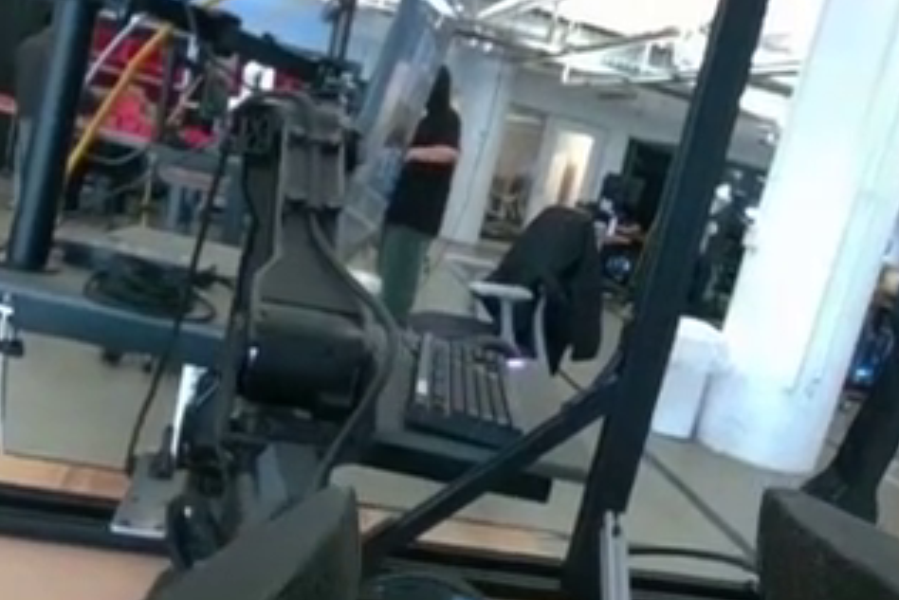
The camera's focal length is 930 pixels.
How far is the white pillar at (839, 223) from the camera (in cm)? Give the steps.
Actual span ≈ 56.7 cm
Endpoints: (763, 200), (885, 238)
Apparent span = √((885 − 763)² + (238 − 200)²) = 128 px
Depth = focal length × actual span ÷ apparent span = 930 × 56.7 ÷ 128 = 412.0 cm
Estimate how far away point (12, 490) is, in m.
0.87
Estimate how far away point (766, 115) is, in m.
5.07
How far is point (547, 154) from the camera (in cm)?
539.2
